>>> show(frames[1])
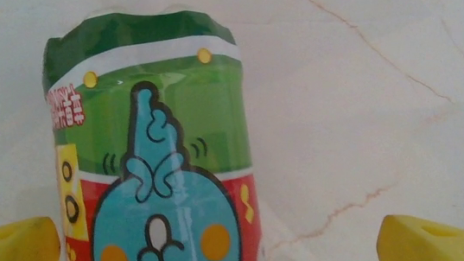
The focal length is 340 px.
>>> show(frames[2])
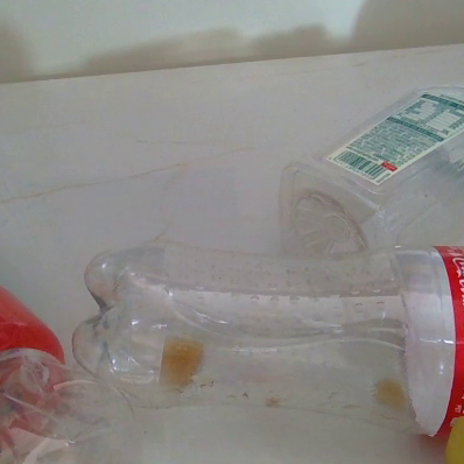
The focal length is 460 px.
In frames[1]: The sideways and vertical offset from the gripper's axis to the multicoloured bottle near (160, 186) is 1 centimetre to the left and 2 centimetres up.
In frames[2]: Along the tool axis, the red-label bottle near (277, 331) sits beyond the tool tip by 6 centimetres.
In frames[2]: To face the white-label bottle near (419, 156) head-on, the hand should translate 8 centimetres to the right and 4 centimetres up.
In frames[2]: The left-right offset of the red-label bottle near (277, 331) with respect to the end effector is 2 centimetres to the right.
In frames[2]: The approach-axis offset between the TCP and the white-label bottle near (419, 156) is 11 centimetres.
